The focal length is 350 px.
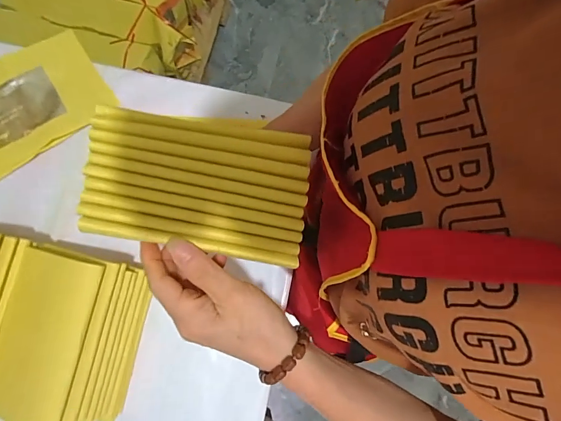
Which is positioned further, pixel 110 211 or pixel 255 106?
pixel 255 106

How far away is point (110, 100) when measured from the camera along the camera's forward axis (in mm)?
494

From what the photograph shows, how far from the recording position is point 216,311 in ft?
0.76

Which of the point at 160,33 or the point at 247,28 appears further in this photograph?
the point at 247,28

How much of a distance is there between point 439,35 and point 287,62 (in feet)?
4.62

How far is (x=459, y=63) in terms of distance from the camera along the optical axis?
180 millimetres

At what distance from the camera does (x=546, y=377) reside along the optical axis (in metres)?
0.16

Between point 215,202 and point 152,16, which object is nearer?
point 215,202

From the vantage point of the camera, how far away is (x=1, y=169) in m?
0.47

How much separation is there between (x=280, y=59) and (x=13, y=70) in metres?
1.15

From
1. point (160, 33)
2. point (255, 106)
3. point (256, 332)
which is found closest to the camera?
point (256, 332)

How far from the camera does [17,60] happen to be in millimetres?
495

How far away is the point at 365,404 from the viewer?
261mm

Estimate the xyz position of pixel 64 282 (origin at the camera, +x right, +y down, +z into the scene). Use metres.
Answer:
(-0.235, 0.078, 0.375)

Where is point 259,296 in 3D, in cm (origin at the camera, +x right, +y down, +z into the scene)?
(-1.5, 5.8, 23.9)

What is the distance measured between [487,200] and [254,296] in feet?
0.48

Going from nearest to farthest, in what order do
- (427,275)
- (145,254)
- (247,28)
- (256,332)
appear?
(427,275) < (256,332) < (145,254) < (247,28)

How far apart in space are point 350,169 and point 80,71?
44.9 centimetres

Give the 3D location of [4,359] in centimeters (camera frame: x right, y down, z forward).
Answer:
(-28.4, 15.3, 35.1)

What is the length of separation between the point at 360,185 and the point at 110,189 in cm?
17.0

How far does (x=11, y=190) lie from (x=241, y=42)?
4.425ft

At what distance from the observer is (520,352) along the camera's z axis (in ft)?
0.53

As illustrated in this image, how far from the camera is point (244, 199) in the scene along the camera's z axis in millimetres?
268
